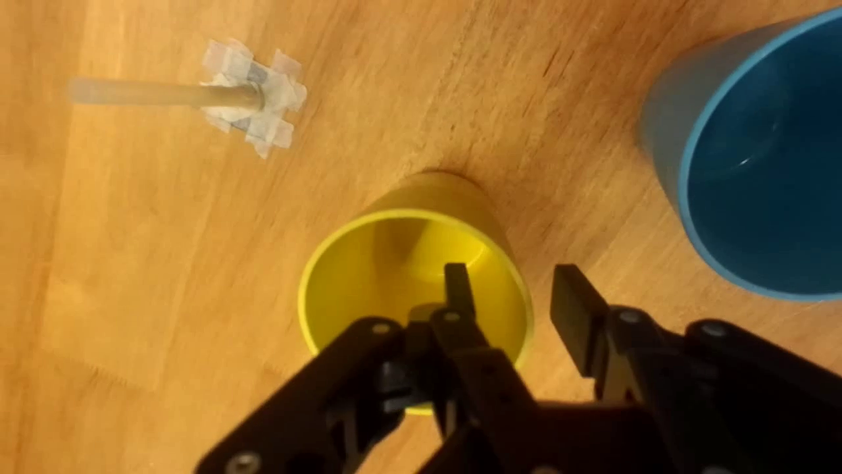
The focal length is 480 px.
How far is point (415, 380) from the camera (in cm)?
11.9
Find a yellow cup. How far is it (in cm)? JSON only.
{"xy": [404, 249], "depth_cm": 24.0}
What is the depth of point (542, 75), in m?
0.201
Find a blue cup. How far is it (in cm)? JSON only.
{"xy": [741, 120], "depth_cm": 19.6}
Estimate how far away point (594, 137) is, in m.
0.208
